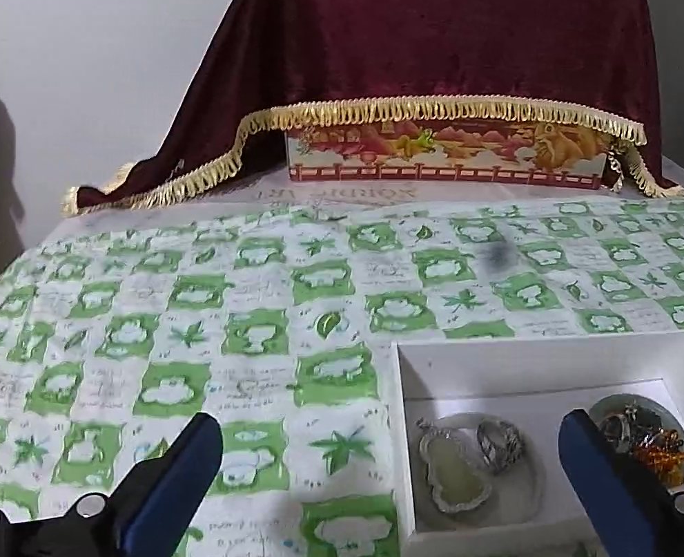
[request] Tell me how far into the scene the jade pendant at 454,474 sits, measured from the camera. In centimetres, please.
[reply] 16.9 cm.
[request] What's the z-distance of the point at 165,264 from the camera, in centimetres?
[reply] 33.8 cm.
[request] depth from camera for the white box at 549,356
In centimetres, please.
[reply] 19.5 cm.
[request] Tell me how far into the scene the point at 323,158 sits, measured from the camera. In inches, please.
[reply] 18.7 in.
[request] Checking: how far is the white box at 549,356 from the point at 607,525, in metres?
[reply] 0.137 m.
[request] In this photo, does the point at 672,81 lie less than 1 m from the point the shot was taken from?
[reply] Yes.
